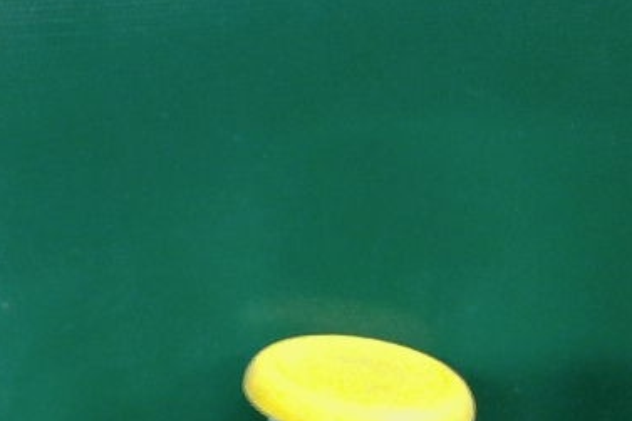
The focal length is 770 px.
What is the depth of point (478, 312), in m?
0.14
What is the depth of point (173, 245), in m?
0.14
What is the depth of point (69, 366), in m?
0.14
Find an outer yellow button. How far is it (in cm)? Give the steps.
Location: (361, 403)
Endpoints: (252, 402), (473, 402)
Size in pixels = 473 - 252 = 221 px
Real size ≈ 3.8 cm
Distance from the camera = focal length · real size / size in pixels = 770 · 3.8 / 221 = 13.2 cm
